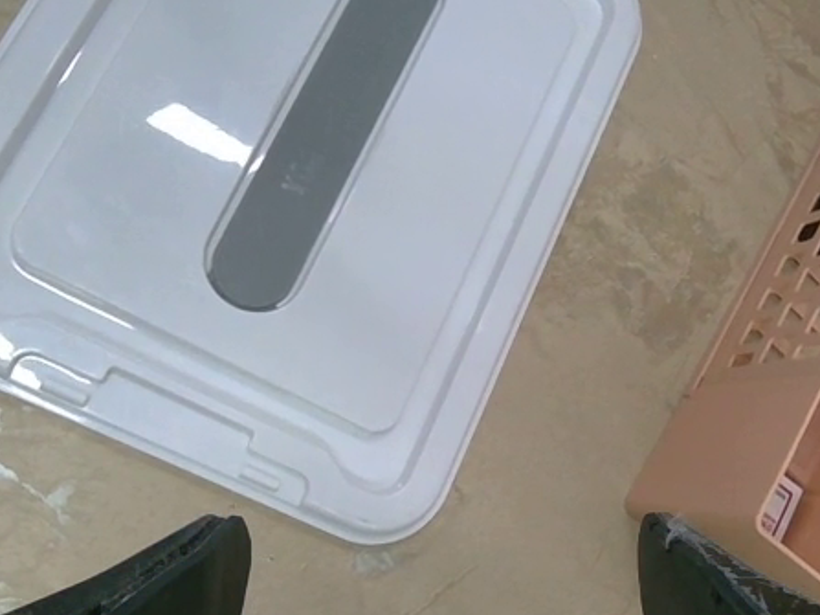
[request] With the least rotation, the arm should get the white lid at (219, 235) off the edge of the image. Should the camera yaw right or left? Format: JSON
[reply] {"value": "right"}
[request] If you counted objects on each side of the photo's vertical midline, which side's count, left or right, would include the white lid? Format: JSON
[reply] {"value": "left"}
